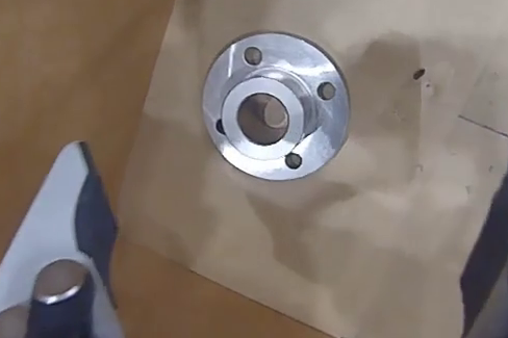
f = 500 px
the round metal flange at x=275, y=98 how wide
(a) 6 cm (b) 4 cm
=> (a)
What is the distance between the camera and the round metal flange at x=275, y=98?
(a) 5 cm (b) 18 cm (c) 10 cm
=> (b)
